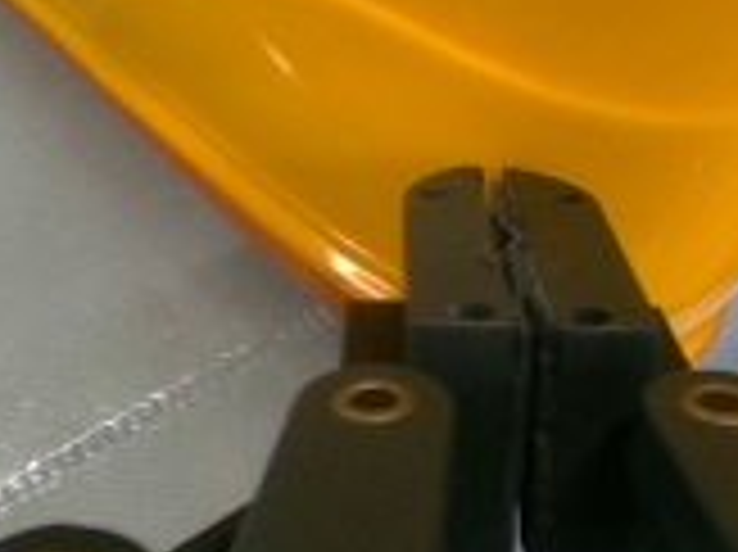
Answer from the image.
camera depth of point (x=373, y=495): 6.6 centimetres
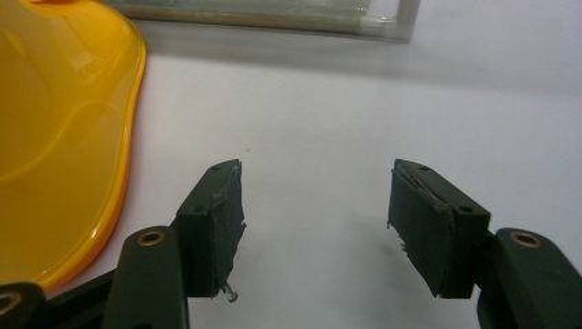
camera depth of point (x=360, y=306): 10.4 centimetres
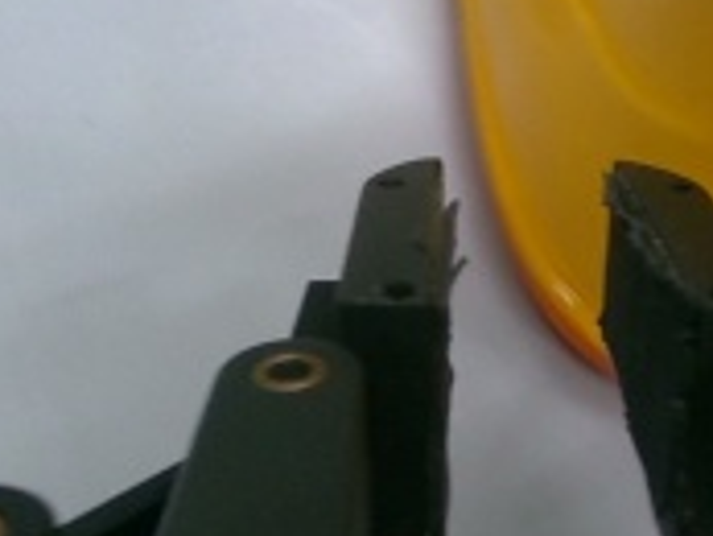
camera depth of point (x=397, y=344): 8.1 centimetres
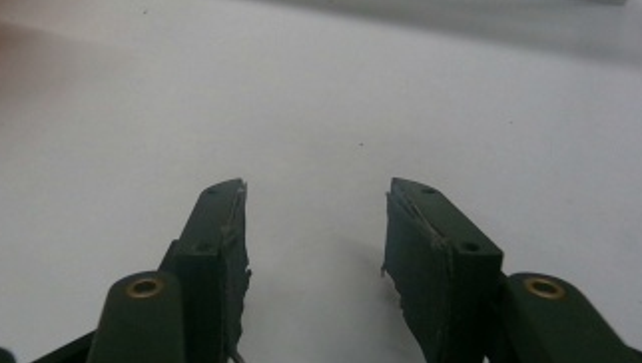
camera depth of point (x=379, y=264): 12.2 centimetres
